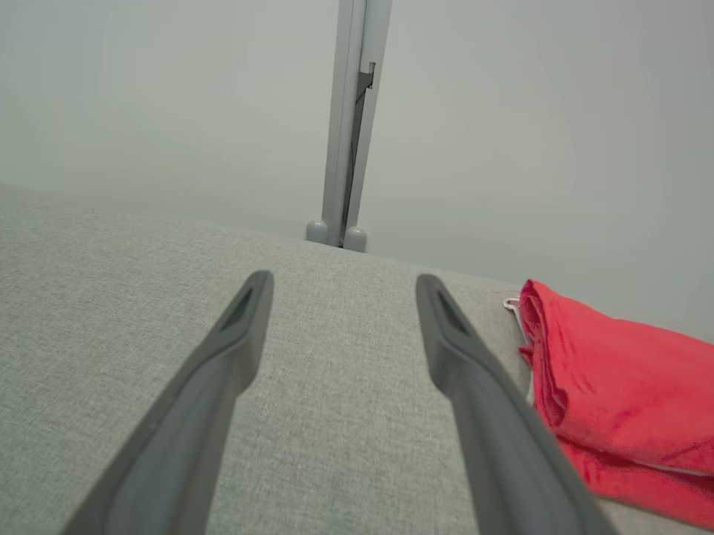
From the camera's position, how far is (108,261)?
273 millimetres

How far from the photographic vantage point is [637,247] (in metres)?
0.57

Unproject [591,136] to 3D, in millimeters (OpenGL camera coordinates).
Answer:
(325, 182, -499)

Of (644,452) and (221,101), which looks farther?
(221,101)

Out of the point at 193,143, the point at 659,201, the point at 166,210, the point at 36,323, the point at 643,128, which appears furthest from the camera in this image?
the point at 166,210

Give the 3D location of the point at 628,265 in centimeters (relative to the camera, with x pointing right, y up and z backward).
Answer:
(43.9, 0.3, -58.6)

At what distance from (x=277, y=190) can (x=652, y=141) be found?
56.0 cm

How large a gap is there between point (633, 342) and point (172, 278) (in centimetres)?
32.2

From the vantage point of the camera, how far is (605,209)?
54.7 cm

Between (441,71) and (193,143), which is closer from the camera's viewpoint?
(441,71)

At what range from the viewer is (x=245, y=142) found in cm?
59.0

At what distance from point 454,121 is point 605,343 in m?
0.39

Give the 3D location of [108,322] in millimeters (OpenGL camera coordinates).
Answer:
(-156, -34, -220)

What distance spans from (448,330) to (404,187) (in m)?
0.53

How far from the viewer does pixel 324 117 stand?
54.6cm

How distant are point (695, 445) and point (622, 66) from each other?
18.72 inches

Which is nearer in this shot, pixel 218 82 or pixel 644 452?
pixel 644 452

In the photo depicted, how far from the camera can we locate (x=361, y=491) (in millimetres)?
161

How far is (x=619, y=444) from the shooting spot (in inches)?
6.68

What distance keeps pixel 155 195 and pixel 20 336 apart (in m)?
0.54

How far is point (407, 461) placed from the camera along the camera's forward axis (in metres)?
0.18

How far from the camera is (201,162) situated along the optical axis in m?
0.62

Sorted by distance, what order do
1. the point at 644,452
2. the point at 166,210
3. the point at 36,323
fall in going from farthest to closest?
the point at 166,210, the point at 36,323, the point at 644,452
